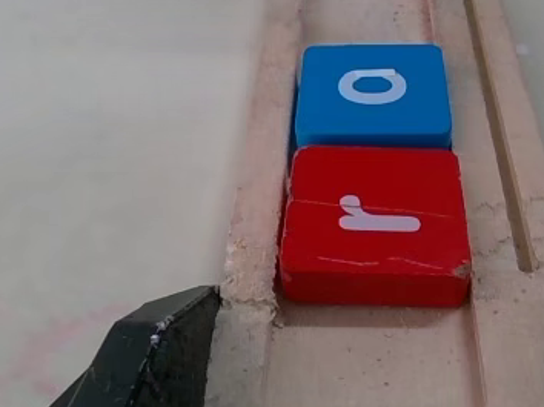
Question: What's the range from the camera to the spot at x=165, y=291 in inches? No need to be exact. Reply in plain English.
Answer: I'd estimate 4 inches.

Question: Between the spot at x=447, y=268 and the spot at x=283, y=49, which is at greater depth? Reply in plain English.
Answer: The spot at x=283, y=49 is more distant.

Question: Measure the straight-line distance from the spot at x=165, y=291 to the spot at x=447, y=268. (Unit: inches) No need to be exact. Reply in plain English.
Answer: Close to 2 inches.

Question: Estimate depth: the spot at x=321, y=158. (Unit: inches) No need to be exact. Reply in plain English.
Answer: It's roughly 4 inches from the lens.

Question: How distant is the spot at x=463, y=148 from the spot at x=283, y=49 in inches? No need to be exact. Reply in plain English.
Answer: Estimated: 2 inches.

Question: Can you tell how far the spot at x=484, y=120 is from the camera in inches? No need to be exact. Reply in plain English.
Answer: It's roughly 5 inches from the lens.

